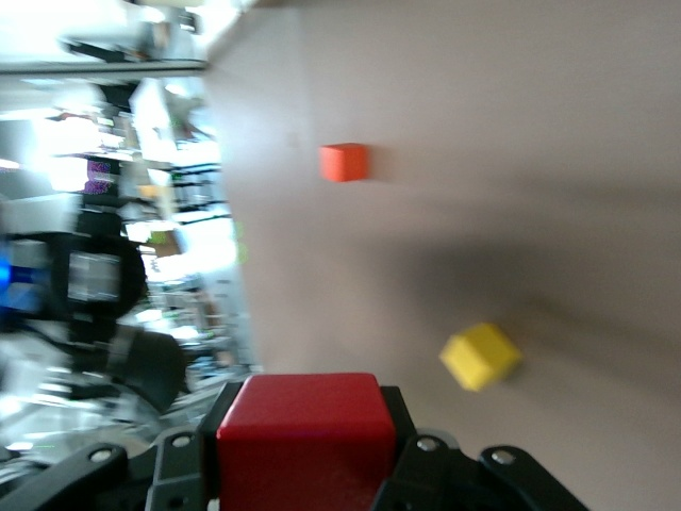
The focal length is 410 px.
Question: Which of the red block at [305, 441] and the yellow cube is at the greater distance from the camera? Reply in plain English.
Answer: Between the red block at [305, 441] and the yellow cube, the more distant from the lens is the yellow cube.

Question: check: width of the yellow cube < 0.1 m? Yes or no?
Answer: yes

Question: Tell me the distance between the yellow cube at [479, 356] and the red block at [305, 441]. Reply in plain English.
Answer: Measured in 3D, the distance from the yellow cube at [479, 356] to the red block at [305, 441] is 0.36 m.

